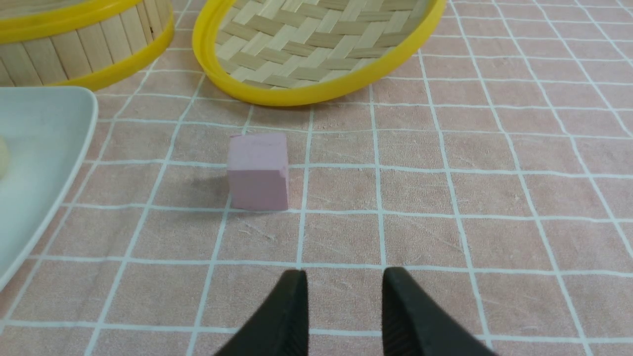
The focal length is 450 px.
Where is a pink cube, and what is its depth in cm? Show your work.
Position in the image: (258, 151)
Edges: (256, 134), (259, 210)
Size in the image = sqrt((259 - 256)^2 + (210 - 134)^2) = 76 px
Physical size: about 4.7 cm
Depth = focal length * physical size / size in the image = 450 * 4.7 / 76 = 27.8 cm
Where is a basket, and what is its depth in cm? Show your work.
Position in the image: (291, 52)
Edges: (195, 52), (415, 52)
Size in the image = 415 - 195 = 220 px
Physical size: about 19.1 cm
Depth = focal length * physical size / size in the image = 450 * 19.1 / 220 = 39.1 cm
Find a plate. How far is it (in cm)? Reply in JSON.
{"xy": [47, 114], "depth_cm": 33.3}
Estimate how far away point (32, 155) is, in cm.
31.1
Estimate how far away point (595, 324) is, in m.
0.23
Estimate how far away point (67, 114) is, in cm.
32.8
